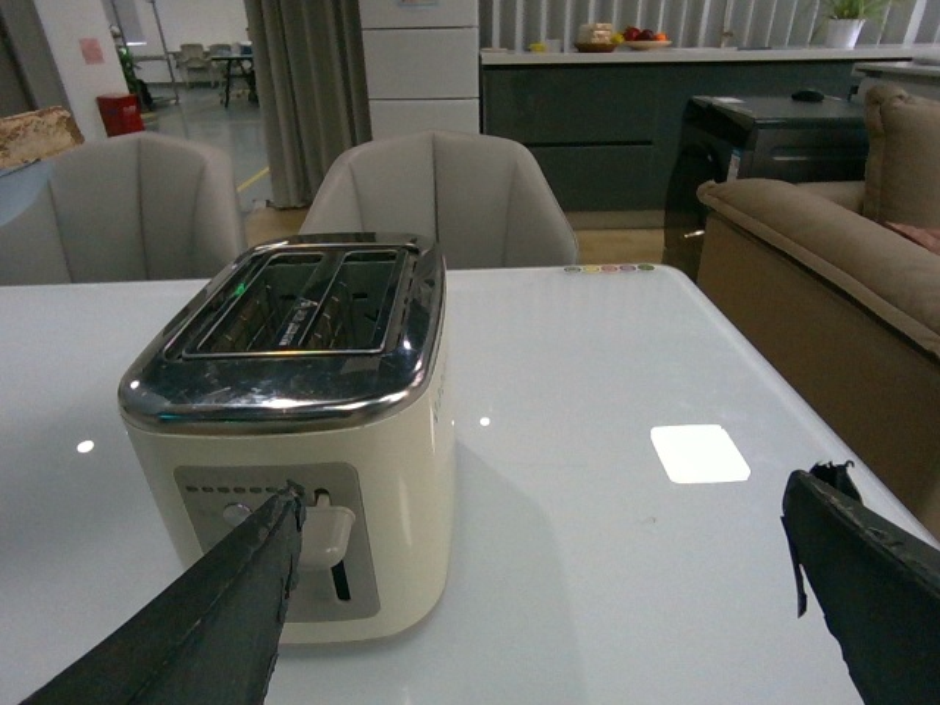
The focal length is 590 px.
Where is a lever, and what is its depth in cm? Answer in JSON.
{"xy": [331, 529], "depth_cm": 25.6}
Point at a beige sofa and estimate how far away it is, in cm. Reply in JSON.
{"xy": [823, 250], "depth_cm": 118.0}
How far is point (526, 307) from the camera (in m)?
0.763
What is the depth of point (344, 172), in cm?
99.2
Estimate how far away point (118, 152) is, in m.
1.012
